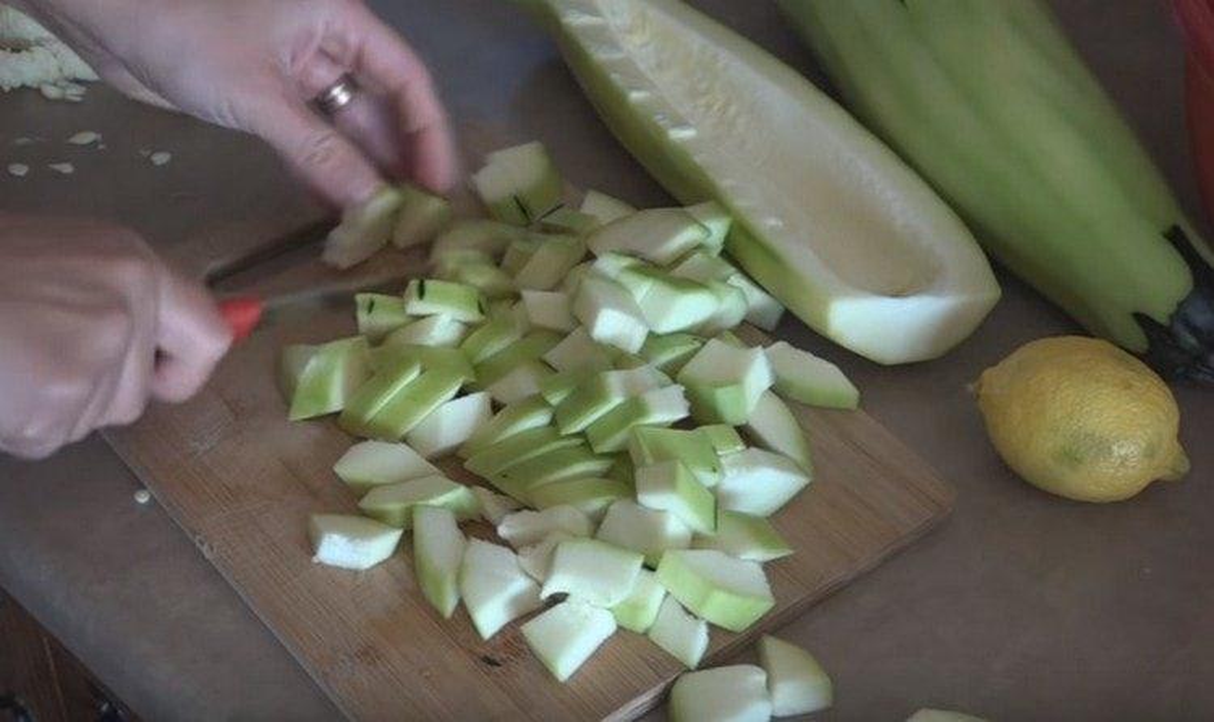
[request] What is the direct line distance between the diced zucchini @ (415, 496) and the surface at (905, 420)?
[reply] 0.209 meters.
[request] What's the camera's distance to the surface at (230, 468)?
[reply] 0.980 meters.
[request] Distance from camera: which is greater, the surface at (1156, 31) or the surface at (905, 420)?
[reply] The surface at (1156, 31).
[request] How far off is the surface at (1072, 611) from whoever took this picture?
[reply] 0.948 meters.
